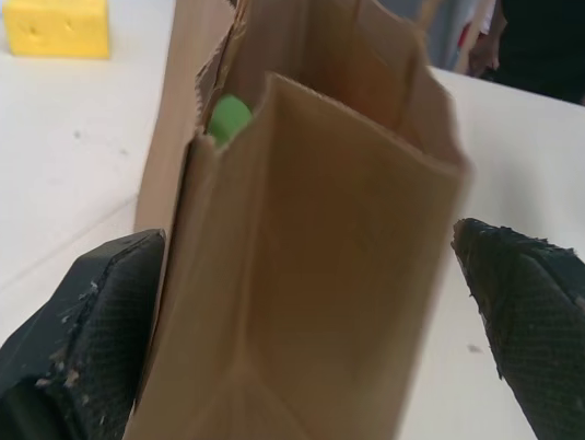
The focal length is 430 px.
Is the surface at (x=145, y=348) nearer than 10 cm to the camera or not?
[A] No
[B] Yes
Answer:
B
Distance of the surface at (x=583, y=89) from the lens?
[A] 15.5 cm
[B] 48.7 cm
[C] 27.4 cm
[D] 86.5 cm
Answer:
D
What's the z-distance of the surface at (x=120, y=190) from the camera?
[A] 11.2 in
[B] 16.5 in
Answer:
A
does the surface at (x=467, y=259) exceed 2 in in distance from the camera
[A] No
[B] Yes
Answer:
B
